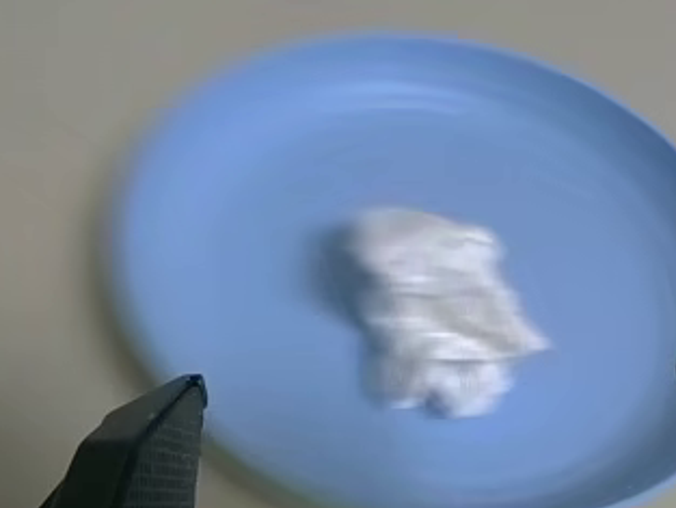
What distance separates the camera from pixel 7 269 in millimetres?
261

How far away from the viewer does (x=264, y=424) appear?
0.23 metres

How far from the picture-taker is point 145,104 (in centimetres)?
31.1

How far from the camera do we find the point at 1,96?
304 mm

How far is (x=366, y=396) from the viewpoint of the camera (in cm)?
24.4

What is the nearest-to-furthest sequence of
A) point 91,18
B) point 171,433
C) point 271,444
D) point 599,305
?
point 171,433, point 271,444, point 599,305, point 91,18

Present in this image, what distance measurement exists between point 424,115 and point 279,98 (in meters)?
0.05

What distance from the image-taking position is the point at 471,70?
1.044ft

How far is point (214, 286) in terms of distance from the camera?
0.849 feet

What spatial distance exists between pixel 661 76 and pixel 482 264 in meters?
0.16

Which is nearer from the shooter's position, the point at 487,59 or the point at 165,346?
the point at 165,346

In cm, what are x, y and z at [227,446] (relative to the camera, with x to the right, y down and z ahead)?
(-2.9, 5.1, 22.4)

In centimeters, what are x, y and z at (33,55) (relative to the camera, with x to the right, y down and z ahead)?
(-10.9, -7.1, 31.9)

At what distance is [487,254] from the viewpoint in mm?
266

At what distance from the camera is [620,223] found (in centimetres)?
29.6

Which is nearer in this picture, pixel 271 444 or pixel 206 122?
pixel 271 444

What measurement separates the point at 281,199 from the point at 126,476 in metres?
0.19

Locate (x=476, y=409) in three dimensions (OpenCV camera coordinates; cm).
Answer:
(4.1, 4.6, 24.4)

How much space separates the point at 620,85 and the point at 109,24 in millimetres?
206

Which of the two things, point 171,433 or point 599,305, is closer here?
point 171,433

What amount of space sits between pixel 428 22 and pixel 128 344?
0.19 meters

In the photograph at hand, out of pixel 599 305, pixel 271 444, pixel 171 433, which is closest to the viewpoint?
pixel 171 433

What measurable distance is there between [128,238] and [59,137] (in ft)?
0.24
